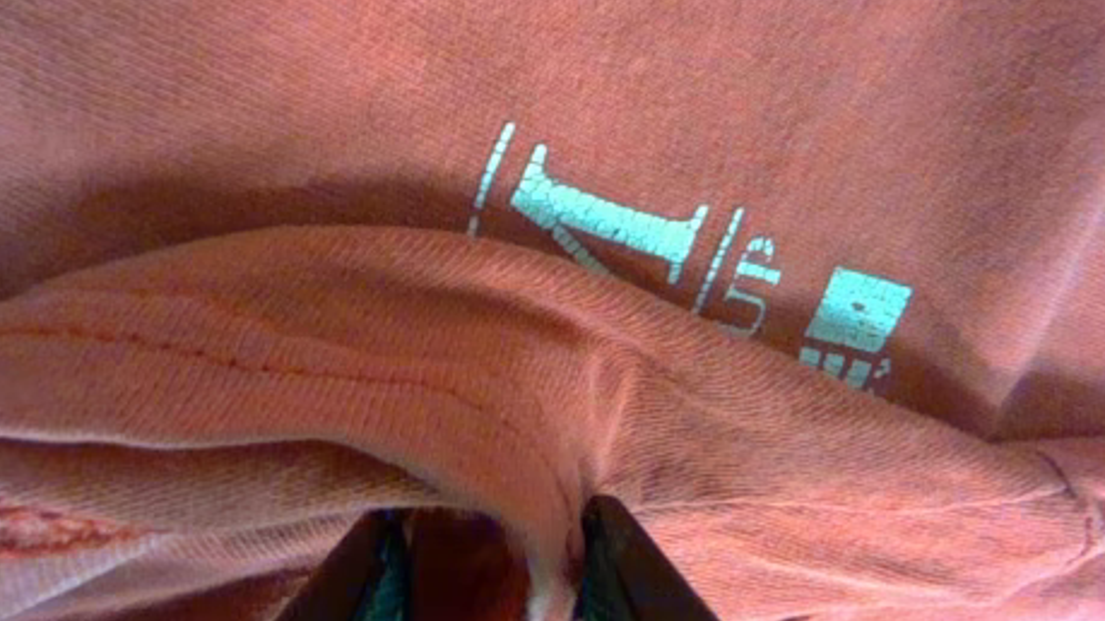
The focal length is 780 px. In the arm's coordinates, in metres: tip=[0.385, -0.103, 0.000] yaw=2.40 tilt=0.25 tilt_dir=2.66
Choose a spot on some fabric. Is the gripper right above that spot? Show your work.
Fabric: at (343, 172)
Where the gripper would land: (495, 538)
Offset right in the picture: about -0.015 m
Offset up in the picture: about 0.045 m
Picture right, in the arm's axes = (cos(yaw), sin(yaw)) = (cos(2.40), sin(2.40)) = (-0.737, 0.675)
Picture up, in the arm's axes = (-sin(yaw), cos(yaw)) = (-0.675, -0.737)
Move = offset right * picture right + offset up * picture up = -0.015 * (-0.737, 0.675) + 0.045 * (-0.675, -0.737) = (-0.019, -0.043) m
Goal = tip + move = (0.385, -0.103) + (-0.019, -0.043) = (0.366, -0.146) m
Length of the move = sqrt((-0.019)^2 + (-0.043)^2) = 0.047 m
Lined up (within 0.02 m)? 0.047 >= 0.02, so no
